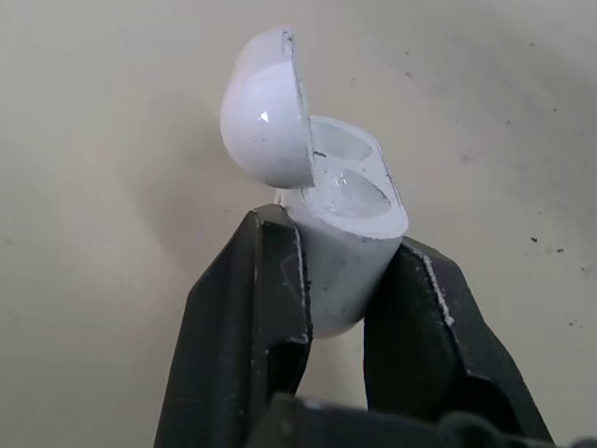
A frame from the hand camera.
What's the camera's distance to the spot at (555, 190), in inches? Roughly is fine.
7 inches
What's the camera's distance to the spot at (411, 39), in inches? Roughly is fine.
9 inches
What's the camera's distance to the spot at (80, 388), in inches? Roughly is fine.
4 inches
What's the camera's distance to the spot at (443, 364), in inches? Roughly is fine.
3 inches
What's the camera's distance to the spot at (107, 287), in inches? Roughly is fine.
4 inches
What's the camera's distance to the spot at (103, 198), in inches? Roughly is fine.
5 inches
